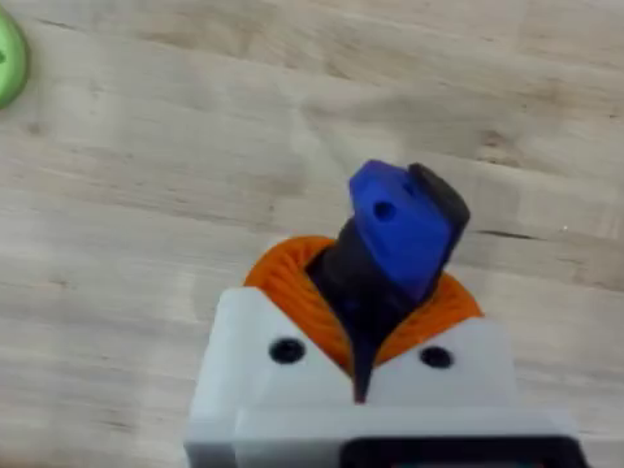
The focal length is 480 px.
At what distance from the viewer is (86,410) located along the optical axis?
441 mm

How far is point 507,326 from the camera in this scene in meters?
0.417

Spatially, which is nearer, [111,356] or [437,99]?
[437,99]

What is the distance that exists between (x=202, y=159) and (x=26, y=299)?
7.75 inches

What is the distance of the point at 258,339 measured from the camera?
14.3cm

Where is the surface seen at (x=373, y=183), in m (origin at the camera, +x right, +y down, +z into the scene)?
(0.022, -0.018, 0.165)

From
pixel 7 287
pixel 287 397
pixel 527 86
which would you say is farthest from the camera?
pixel 7 287

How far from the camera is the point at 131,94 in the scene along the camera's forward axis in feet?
1.330

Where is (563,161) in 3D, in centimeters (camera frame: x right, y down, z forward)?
(21.9, -6.3, 39.8)

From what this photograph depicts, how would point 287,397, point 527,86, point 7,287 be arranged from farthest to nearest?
point 7,287, point 527,86, point 287,397

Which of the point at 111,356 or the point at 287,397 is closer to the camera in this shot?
the point at 287,397

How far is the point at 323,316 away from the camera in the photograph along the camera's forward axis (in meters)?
0.162

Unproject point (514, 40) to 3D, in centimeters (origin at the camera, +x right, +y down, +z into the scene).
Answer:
(17.0, -16.3, 38.7)

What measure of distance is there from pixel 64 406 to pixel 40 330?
0.071 metres

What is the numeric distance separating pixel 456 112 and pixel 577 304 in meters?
0.204

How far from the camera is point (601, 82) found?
388 mm

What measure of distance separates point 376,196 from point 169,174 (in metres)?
0.289

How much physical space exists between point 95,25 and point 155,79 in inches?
2.50

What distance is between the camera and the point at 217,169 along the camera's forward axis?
411 mm

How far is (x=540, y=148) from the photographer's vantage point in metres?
0.397

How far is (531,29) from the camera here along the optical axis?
0.385 metres

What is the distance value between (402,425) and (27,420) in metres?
0.449
